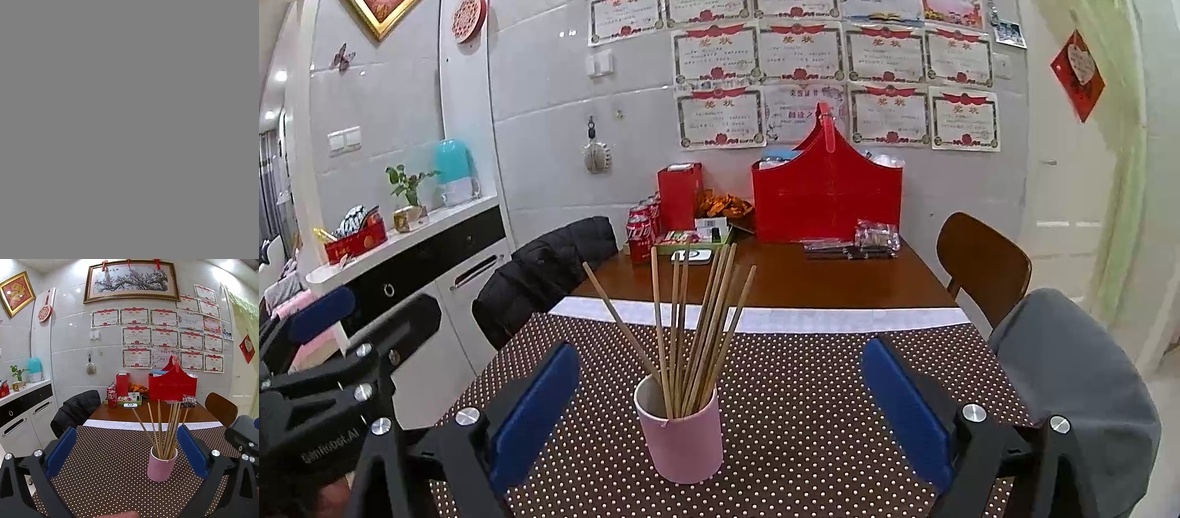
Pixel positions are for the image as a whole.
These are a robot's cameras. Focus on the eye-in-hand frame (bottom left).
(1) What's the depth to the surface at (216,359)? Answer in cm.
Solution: approximately 103 cm
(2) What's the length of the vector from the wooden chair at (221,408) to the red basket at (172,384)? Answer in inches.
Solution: approximately 19 in
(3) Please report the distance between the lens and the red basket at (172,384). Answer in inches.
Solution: approximately 37 in
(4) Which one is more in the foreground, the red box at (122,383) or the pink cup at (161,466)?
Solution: the pink cup
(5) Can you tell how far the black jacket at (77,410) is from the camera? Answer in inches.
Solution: approximately 29 in
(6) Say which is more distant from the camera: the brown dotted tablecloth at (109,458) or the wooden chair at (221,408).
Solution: the wooden chair
